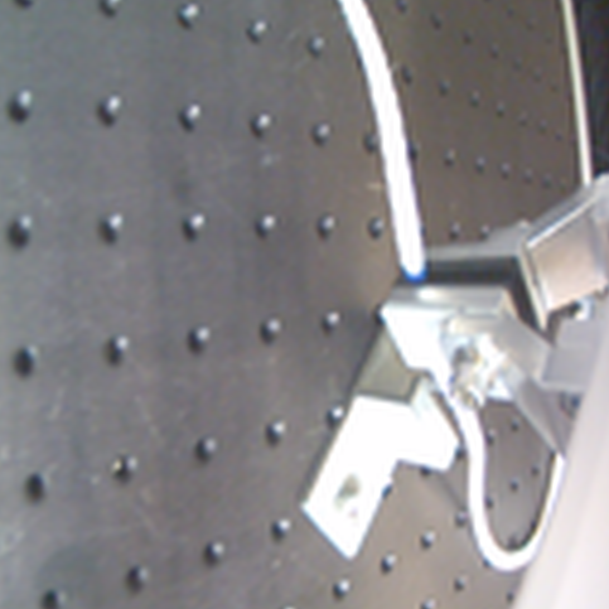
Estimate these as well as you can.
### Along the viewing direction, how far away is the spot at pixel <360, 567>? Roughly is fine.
18 cm

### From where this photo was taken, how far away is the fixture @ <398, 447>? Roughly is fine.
18 cm

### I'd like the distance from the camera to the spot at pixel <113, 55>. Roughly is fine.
13 cm

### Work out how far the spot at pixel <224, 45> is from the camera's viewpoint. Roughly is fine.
15 cm

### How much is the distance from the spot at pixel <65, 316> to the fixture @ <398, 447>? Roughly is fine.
12 cm

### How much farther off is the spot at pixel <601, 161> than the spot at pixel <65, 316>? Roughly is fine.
25 cm

